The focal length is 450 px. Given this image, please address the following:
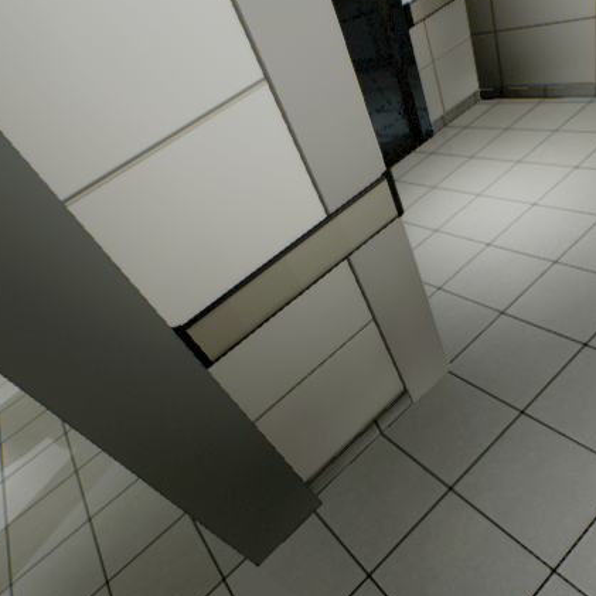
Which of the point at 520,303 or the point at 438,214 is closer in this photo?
the point at 520,303

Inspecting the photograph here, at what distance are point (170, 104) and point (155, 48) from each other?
0.41 ft

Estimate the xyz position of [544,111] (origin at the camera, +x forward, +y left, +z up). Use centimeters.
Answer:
(418, -229, 171)

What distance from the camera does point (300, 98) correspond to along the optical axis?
152 cm

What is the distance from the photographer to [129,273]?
1.43m

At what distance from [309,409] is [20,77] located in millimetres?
1420

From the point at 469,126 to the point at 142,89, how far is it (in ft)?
13.4

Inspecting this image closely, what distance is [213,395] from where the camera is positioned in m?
1.60

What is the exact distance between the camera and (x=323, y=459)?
209 centimetres

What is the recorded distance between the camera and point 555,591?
138cm

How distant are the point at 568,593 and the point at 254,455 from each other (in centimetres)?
124

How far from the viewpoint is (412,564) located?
167 centimetres

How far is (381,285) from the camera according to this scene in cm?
192

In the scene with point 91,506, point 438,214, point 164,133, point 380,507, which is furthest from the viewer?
point 438,214

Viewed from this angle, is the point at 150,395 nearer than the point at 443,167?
Yes

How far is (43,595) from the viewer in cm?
241

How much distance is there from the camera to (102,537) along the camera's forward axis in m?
2.54

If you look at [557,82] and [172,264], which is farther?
[557,82]

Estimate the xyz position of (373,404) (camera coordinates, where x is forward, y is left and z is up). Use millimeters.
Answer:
(2156, -374, -529)

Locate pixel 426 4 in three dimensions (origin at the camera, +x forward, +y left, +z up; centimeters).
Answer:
(431, -119, 260)

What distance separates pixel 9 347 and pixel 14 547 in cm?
228

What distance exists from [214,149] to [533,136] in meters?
3.49

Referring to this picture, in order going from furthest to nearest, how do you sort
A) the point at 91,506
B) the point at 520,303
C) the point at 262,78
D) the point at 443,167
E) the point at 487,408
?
the point at 443,167, the point at 91,506, the point at 520,303, the point at 487,408, the point at 262,78
